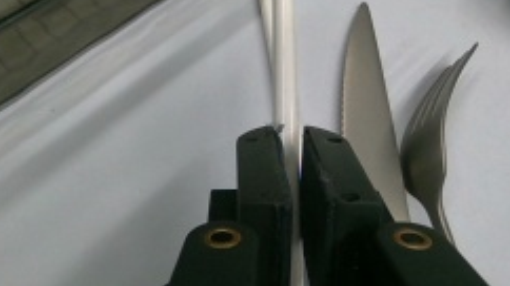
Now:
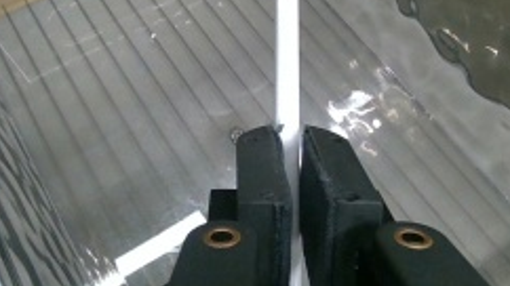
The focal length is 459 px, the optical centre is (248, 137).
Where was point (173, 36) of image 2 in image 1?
out of view
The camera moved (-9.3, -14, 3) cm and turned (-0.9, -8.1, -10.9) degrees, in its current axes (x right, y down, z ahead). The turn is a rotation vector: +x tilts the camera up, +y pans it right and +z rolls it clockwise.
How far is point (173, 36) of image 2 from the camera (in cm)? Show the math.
In image 1: out of view, so can't triangulate
Estimated depth ≈ 20.9 cm
